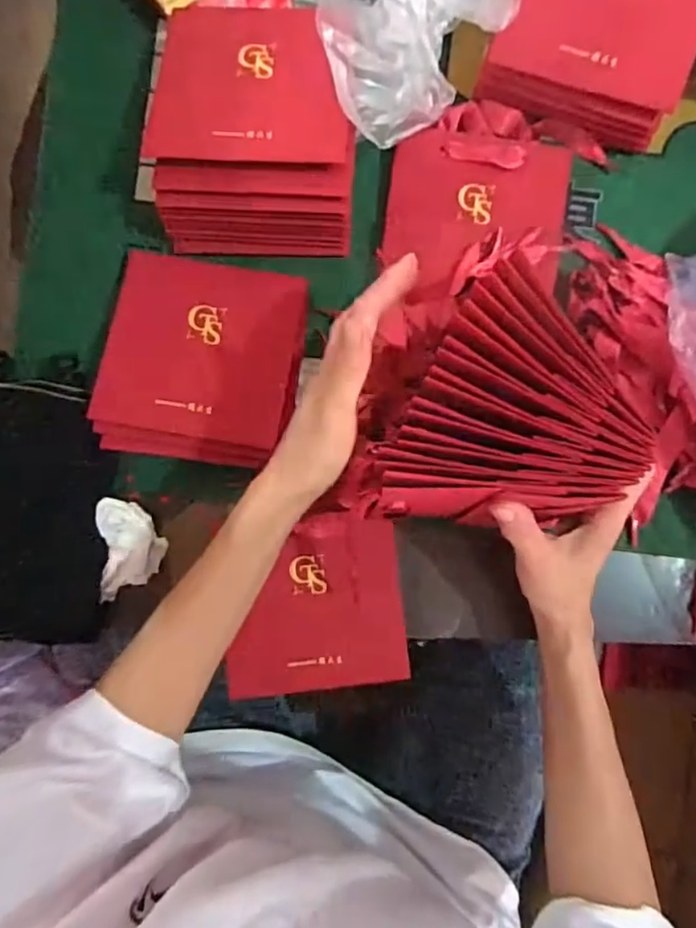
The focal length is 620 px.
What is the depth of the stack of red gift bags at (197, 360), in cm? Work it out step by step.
Edge pixels: (104, 346), (298, 378)
Actual size: about 15.3 cm
Size in pixels = sqrt((298 - 104)^2 + (378 - 346)^2) = 197 px
Distance from the camera = focal length * actual size / size in pixels = 620 * 15.3 / 197 = 48.2 cm
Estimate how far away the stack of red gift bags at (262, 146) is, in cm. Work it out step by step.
Edge pixels: (247, 7), (249, 256)
Actual size: about 18.3 cm
Size in pixels = sqrt((249 - 247)^2 + (256 - 7)^2) = 249 px
Distance from the camera = focal length * actual size / size in pixels = 620 * 18.3 / 249 = 45.6 cm
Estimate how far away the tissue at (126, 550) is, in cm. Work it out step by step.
Edge pixels: (110, 497), (110, 602)
Actual size: about 8.1 cm
Size in pixels = 602 - 497 = 105 px
Distance from the camera = focal length * actual size / size in pixels = 620 * 8.1 / 105 = 47.8 cm
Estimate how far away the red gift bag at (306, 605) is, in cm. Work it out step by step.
Edge pixels: (321, 513), (321, 691)
Actual size: about 13.8 cm
Size in pixels = 691 - 513 = 178 px
Distance from the camera = focal length * actual size / size in pixels = 620 * 13.8 / 178 = 48.1 cm
